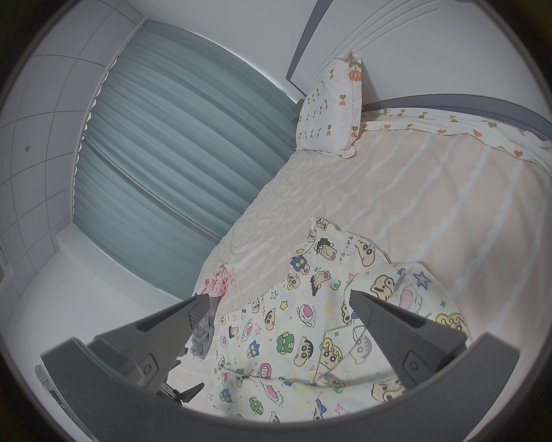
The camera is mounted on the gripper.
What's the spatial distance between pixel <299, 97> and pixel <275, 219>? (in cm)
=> 110.5 cm
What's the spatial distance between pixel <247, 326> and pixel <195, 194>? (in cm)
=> 148.9 cm
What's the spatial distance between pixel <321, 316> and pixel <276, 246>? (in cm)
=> 31.5 cm
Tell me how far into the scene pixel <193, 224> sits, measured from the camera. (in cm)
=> 161.7 cm
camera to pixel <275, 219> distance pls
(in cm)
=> 67.5 cm
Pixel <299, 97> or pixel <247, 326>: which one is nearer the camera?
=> pixel <247, 326>
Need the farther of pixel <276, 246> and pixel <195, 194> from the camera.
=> pixel <195, 194>
